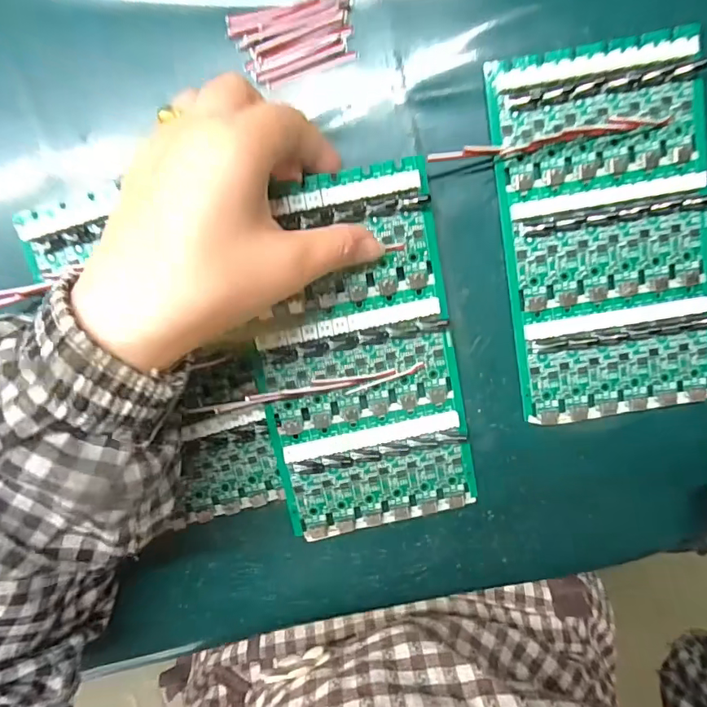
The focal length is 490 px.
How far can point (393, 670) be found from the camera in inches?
9.10

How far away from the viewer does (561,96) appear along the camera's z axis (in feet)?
0.81

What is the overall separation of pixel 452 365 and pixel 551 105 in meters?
0.14

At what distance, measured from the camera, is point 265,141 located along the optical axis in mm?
185

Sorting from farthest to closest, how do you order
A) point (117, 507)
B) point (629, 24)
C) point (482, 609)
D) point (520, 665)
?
point (482, 609) → point (520, 665) → point (629, 24) → point (117, 507)

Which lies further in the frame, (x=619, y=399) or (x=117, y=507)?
(x=619, y=399)

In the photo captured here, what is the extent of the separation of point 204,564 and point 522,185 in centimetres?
27.8

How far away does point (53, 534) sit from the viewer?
0.19 metres

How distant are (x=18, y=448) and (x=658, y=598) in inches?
21.24

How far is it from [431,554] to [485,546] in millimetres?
32

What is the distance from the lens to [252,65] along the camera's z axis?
0.824 feet

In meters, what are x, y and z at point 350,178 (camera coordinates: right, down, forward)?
(-0.001, -0.085, 0.240)

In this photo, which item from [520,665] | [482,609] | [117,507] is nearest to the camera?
[117,507]

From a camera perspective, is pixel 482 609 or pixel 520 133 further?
pixel 482 609

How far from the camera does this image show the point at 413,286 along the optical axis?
25.6cm

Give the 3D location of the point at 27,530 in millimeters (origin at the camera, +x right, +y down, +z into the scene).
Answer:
(-122, 66, 183)

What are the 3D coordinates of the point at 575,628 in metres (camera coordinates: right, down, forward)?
(0.151, 0.188, 0.330)

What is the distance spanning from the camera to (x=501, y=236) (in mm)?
261

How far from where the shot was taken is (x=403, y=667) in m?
0.23

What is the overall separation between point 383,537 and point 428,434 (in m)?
0.07

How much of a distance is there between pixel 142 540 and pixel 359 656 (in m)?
0.13

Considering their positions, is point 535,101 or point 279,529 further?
point 279,529

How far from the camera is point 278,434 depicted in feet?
0.87
